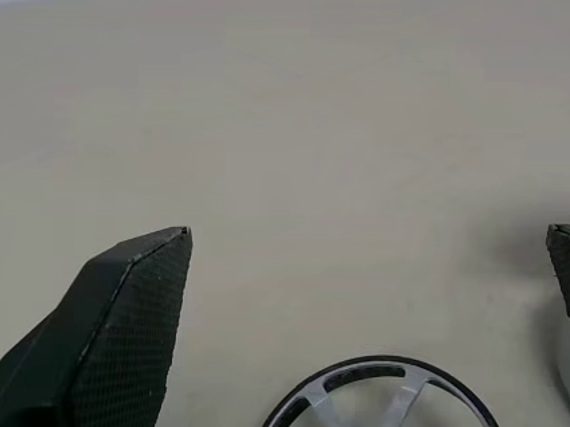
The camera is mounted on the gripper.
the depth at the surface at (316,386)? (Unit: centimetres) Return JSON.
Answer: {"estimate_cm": 18.2}
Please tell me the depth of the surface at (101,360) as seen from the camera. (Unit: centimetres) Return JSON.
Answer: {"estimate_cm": 6.6}
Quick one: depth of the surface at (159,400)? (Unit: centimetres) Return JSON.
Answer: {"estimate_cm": 8.6}
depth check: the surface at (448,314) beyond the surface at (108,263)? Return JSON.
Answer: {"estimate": true}
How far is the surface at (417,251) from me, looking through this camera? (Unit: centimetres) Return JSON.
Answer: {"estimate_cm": 25.0}
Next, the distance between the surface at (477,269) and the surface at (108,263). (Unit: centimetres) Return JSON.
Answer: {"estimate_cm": 19.6}
